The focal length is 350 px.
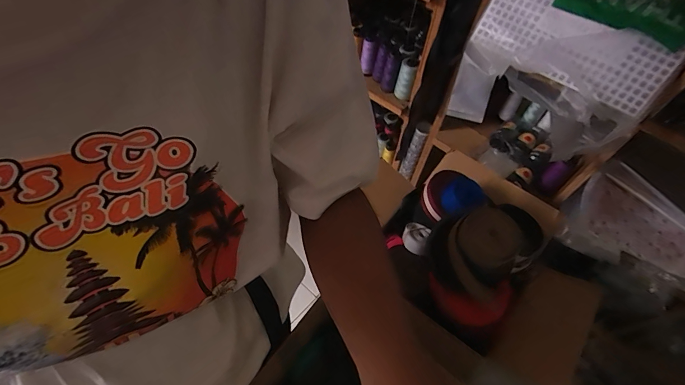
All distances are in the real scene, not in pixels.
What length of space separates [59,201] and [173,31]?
4.32 inches

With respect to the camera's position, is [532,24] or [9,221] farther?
[532,24]

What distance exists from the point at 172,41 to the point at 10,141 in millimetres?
88

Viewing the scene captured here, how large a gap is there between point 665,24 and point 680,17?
0.017 m

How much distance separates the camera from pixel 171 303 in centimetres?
27.0

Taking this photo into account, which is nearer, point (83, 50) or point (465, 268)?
point (83, 50)

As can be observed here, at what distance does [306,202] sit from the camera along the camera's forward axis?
0.290 m

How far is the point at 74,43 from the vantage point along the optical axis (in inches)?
6.00

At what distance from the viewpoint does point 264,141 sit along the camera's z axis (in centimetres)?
26.4

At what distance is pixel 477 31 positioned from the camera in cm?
65.6

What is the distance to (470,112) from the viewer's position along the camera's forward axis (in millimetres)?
714

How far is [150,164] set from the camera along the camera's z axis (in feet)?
0.683

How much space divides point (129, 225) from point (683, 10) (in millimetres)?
755

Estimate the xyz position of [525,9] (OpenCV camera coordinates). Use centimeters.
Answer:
(31.4, -31.6, 61.3)

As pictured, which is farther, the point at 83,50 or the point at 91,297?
the point at 91,297

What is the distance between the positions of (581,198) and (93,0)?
880 mm

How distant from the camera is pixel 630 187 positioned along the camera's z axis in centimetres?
80.6

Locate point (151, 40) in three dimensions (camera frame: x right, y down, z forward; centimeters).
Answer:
(-9.6, -7.7, 17.6)

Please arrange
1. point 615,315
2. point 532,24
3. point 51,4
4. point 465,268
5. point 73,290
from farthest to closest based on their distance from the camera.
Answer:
1. point 615,315
2. point 532,24
3. point 465,268
4. point 73,290
5. point 51,4

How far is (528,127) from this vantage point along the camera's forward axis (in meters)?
0.935

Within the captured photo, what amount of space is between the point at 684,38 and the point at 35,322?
79.7 cm

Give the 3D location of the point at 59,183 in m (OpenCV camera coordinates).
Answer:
(-0.149, -0.005, 0.183)

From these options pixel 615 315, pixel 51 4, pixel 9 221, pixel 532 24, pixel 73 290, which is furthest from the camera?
pixel 615 315
